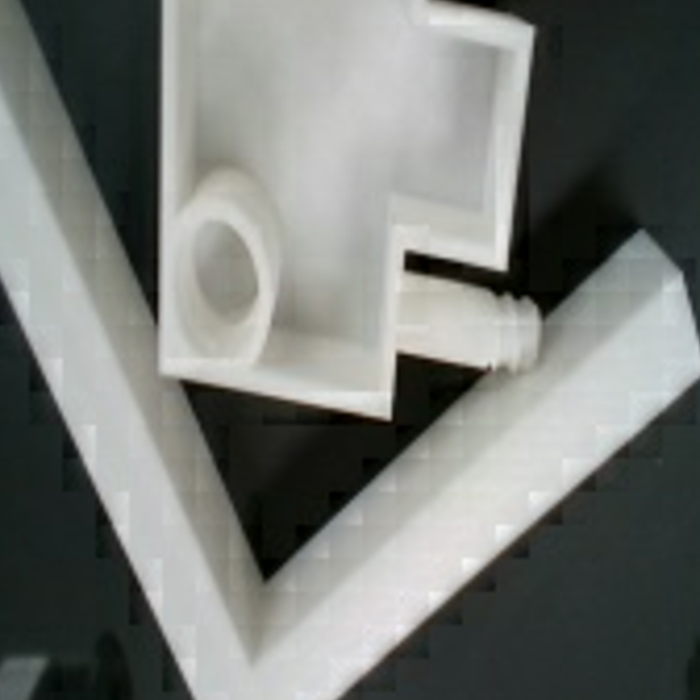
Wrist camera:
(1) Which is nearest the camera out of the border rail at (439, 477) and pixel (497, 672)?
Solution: border rail at (439, 477)
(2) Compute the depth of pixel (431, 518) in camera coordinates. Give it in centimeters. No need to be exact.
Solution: 21
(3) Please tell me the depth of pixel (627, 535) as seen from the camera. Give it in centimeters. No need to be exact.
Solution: 24
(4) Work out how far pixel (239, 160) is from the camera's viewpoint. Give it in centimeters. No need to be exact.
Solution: 21
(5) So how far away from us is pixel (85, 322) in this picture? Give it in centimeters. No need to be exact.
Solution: 19
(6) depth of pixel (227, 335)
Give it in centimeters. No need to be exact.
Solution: 21
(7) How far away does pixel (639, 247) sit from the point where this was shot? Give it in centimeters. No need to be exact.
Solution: 21
